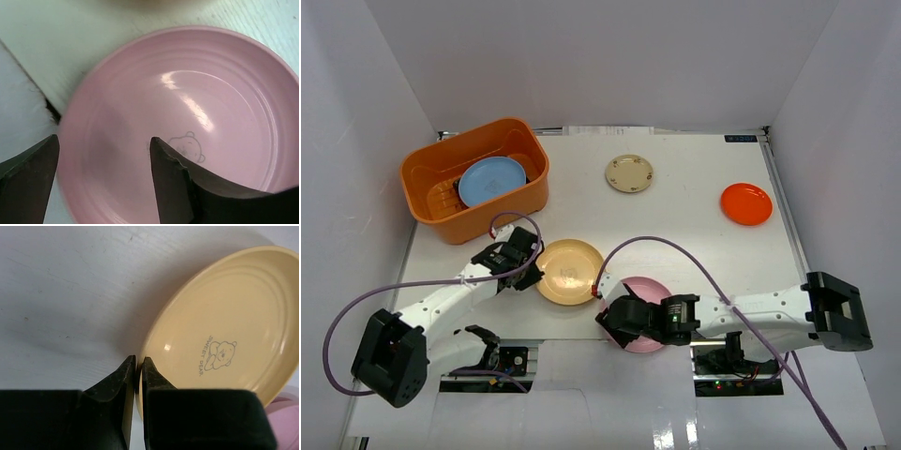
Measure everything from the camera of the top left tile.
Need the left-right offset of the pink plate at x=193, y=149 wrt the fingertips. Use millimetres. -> About 73 millimetres right.
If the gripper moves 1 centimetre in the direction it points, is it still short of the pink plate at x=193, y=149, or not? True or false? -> True.
